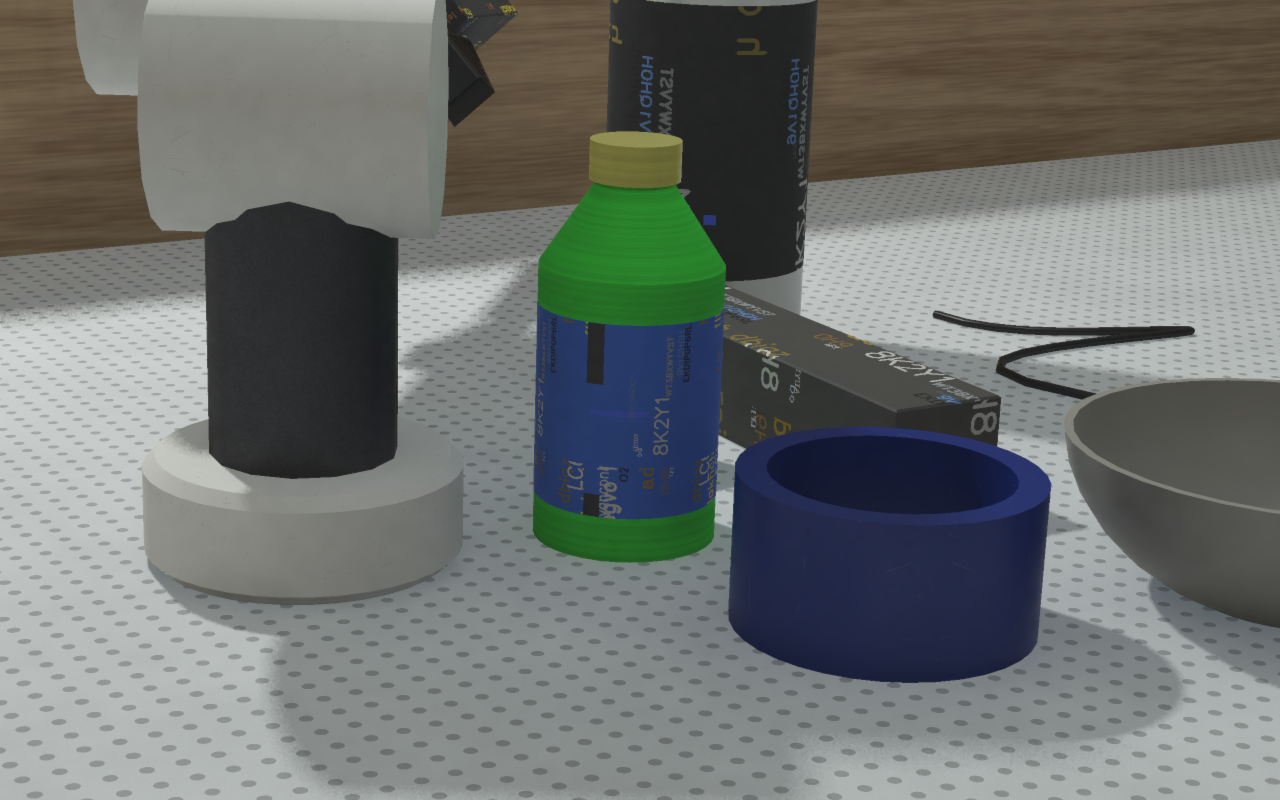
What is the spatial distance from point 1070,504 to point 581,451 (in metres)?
0.19

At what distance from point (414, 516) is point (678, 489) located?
3.57 inches

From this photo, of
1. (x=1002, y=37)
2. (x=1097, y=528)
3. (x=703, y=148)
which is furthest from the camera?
(x=1002, y=37)

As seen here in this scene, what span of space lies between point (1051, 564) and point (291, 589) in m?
0.25

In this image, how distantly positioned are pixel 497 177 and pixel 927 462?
0.60 meters

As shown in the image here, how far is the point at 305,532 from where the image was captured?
0.69m

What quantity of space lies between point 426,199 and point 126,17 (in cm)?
17.1

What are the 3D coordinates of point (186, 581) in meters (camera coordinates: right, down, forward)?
(-0.140, 0.056, 0.701)

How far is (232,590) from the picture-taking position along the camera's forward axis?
2.273ft

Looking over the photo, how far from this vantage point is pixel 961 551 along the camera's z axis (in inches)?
25.41

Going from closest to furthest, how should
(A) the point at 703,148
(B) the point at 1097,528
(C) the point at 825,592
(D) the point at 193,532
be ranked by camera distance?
(C) the point at 825,592 → (D) the point at 193,532 → (B) the point at 1097,528 → (A) the point at 703,148

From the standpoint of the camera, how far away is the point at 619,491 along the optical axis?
735 millimetres

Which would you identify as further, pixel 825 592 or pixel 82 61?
pixel 82 61

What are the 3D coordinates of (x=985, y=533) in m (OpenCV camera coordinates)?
(0.098, 0.038, 0.647)

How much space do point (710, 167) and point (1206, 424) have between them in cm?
25.0

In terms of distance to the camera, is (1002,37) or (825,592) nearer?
(825,592)

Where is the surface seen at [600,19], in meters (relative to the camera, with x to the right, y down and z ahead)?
(-0.022, -0.215, 1.285)

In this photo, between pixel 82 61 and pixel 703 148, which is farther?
pixel 703 148

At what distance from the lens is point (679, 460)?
2.418 ft

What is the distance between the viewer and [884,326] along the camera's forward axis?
3.461 ft

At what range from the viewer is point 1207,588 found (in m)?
0.69

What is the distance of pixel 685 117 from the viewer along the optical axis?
938mm

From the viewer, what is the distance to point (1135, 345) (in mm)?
1036
